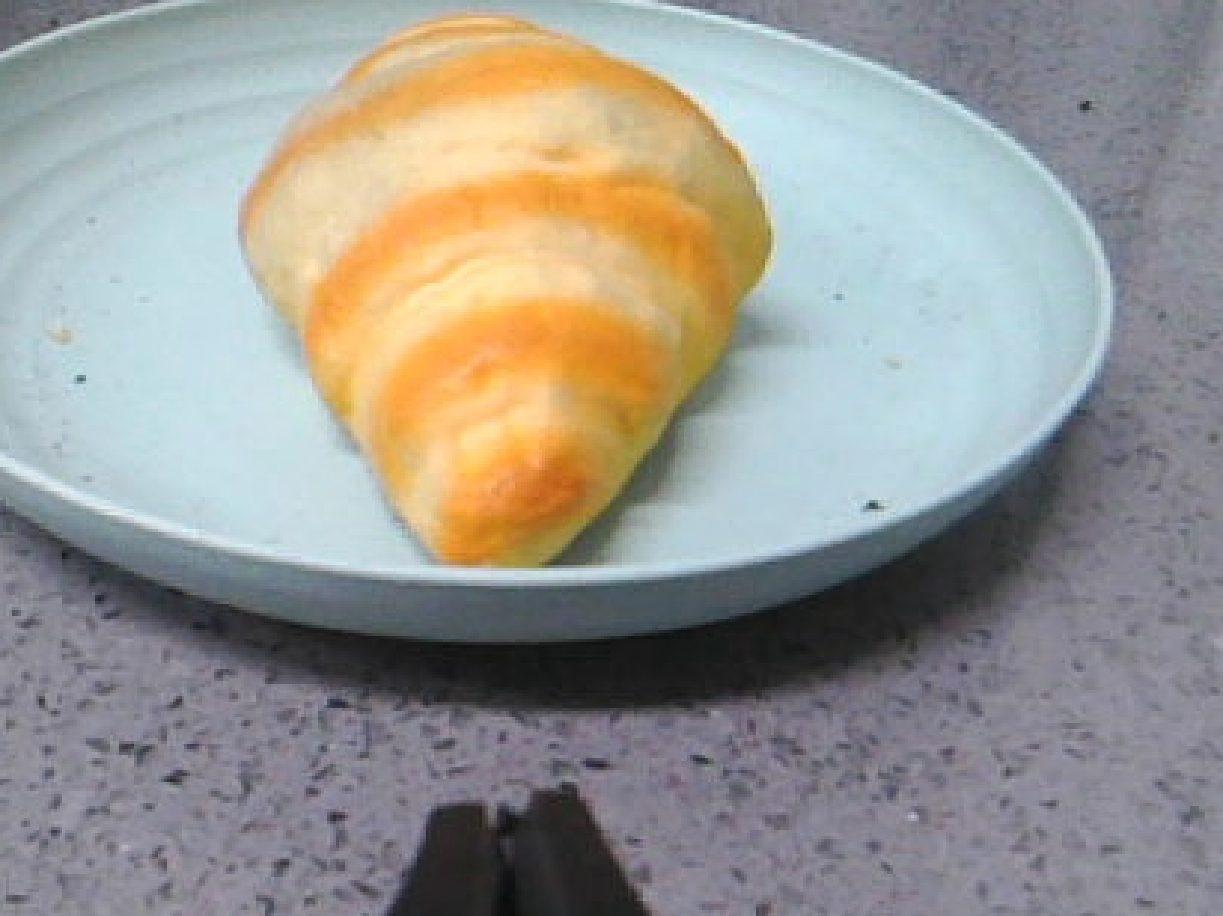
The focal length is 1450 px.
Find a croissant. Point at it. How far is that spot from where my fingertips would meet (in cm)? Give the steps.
Where the fingertips would meet: pixel (535, 908), depth ≈ 11.7 cm
Croissant: pixel (510, 278), depth ≈ 20.2 cm
Ahead = object depth − fingertip depth = 20.2 − 11.7 = 8.5 cm
Right of the fingertips ≈ -0.3 cm
Down from the fingertips ≈ -6.4 cm
Straight-line distance = √(ahead² + right² + down²) = √(8.5² + (-0.3)² + (-6.4)²) = 10.6 cm
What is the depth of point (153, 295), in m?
0.260
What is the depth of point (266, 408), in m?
0.236
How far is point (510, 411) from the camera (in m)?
0.192
